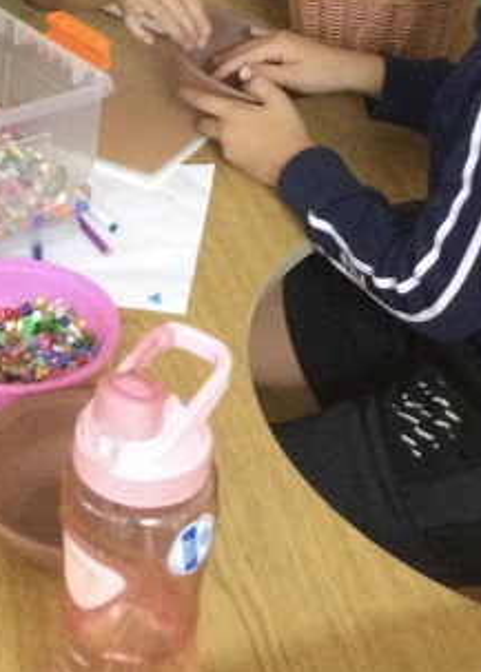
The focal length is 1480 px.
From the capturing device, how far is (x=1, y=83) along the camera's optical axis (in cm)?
137

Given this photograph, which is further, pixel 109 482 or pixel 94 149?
pixel 94 149

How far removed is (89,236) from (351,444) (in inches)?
12.0

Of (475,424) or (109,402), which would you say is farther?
(475,424)

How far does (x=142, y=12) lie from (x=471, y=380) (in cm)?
50

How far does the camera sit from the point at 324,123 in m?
1.47

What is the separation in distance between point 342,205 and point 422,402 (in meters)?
0.22

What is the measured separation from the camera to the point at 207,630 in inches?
36.1

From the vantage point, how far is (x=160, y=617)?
0.81 m

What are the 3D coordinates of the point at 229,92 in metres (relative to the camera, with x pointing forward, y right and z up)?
(1.42, -0.01, 0.24)

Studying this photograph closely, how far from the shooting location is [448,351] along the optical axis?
54.2 inches

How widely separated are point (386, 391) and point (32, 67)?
0.46 meters

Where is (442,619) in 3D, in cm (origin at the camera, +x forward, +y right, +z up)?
(94, 13, -18)

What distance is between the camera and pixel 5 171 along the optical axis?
4.00 feet

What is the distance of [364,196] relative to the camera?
1.28 meters

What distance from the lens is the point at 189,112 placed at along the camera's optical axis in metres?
1.43

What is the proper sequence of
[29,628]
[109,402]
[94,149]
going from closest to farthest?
[109,402] < [29,628] < [94,149]

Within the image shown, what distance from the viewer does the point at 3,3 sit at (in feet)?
5.30

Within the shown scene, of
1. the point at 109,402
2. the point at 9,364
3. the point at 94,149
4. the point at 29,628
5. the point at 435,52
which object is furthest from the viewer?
the point at 435,52

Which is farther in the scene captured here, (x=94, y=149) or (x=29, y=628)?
(x=94, y=149)

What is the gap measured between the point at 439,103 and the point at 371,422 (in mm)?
296

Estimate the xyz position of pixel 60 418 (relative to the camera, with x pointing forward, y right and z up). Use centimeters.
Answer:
(104, -13, -6)

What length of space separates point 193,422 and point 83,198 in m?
0.58
